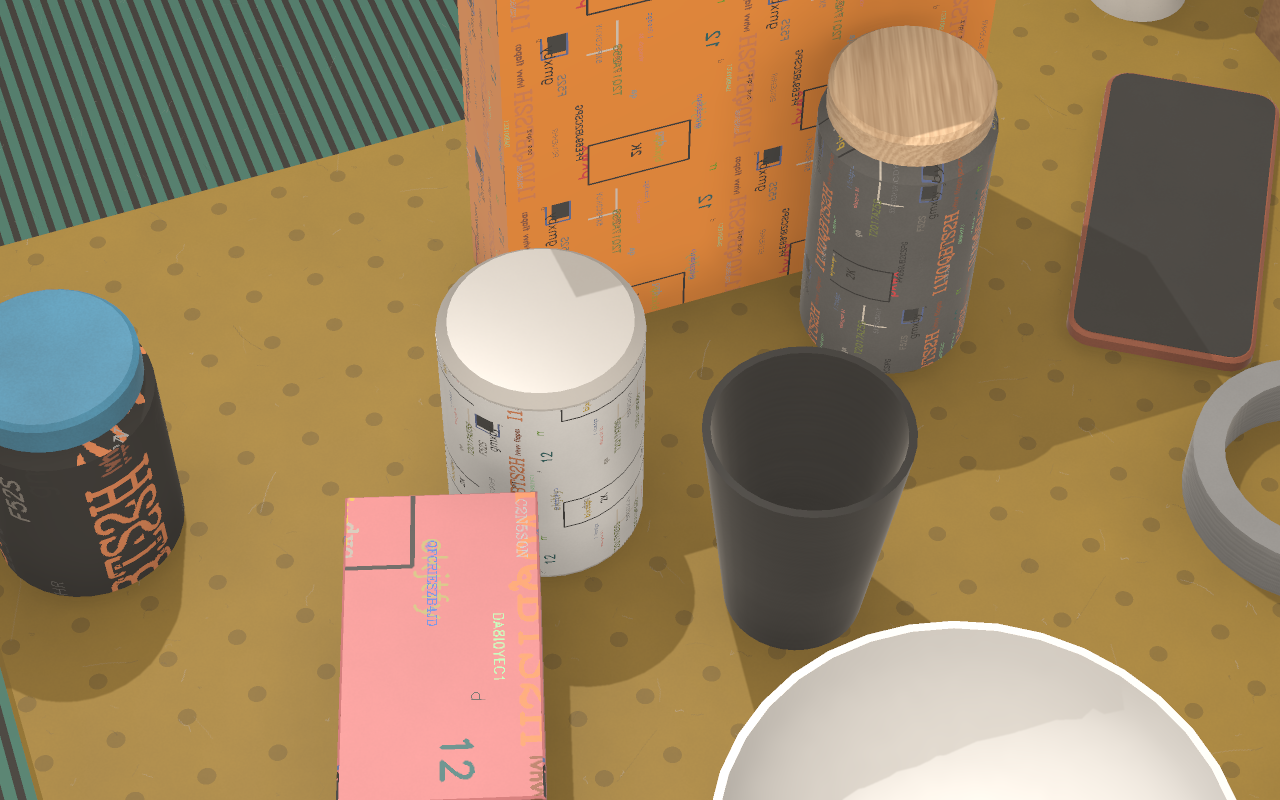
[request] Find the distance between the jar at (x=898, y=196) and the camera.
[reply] 90.1 cm
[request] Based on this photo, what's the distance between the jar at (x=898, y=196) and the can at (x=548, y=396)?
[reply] 15.7 cm
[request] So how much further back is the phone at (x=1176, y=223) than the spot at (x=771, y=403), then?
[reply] 14.9 cm
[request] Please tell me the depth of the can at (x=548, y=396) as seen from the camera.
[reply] 84.2 cm
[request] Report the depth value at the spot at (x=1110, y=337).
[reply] 99.3 cm
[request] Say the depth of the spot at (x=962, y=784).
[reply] 86.2 cm
